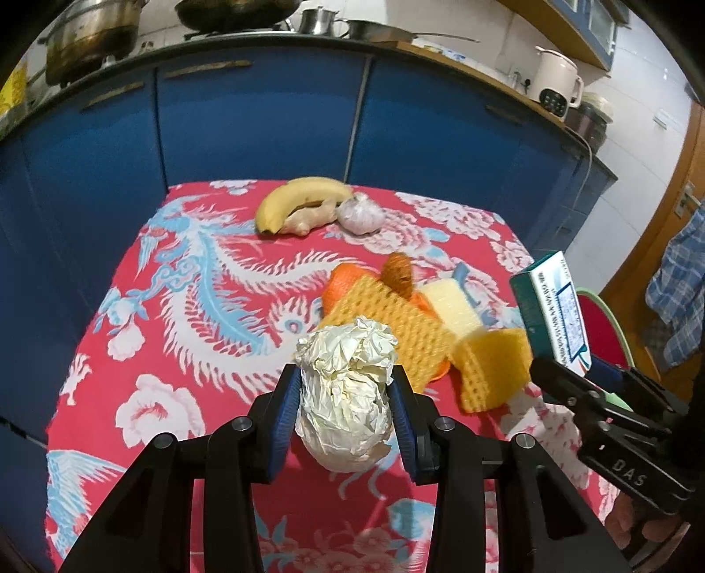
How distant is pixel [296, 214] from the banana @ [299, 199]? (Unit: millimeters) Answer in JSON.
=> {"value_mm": 45}
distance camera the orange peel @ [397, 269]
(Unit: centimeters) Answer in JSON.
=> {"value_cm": 18.0}
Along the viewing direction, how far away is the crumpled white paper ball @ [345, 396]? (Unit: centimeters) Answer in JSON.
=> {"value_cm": 9.9}
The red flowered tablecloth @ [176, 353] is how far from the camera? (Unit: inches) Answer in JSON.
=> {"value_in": 7.1}
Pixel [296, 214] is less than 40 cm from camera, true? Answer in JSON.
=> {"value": true}
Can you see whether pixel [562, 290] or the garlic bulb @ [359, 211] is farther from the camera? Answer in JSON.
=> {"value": "garlic bulb @ [359, 211]"}
